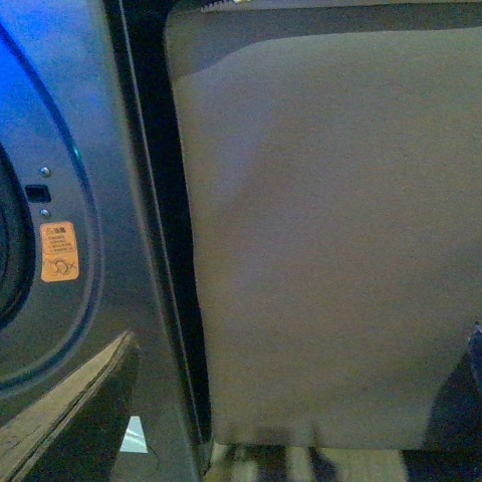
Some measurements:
### Fingertips: closer than 10 centimeters to the machine at 91,201? Yes or no?
No

